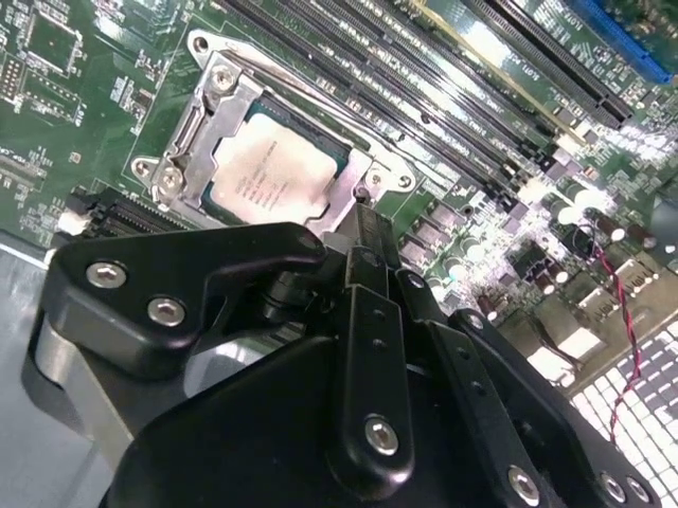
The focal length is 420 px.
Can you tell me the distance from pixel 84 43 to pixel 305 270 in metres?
0.125

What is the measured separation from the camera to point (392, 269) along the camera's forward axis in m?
0.133

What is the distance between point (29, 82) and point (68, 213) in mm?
51

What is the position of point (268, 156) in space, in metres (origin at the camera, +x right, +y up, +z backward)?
(-0.027, 0.038, -0.165)

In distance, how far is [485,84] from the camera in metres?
0.159

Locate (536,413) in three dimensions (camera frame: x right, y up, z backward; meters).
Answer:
(0.046, -0.037, -0.096)

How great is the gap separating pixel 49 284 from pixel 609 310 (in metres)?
0.217

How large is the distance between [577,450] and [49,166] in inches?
8.17

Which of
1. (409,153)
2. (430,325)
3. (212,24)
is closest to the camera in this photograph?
(430,325)

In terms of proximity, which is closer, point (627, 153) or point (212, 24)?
point (212, 24)

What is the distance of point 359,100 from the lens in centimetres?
16.2

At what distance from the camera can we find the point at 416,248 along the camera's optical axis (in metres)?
0.189

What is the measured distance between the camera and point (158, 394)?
0.221 feet

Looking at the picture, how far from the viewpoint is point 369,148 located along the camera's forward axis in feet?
0.563

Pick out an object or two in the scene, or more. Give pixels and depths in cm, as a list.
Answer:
- motherboard socket (213, 118): 15.9 cm
- cpu (277, 175): 16.9 cm

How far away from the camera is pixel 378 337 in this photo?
85mm

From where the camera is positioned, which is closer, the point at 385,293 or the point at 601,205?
the point at 385,293

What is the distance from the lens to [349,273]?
114 millimetres
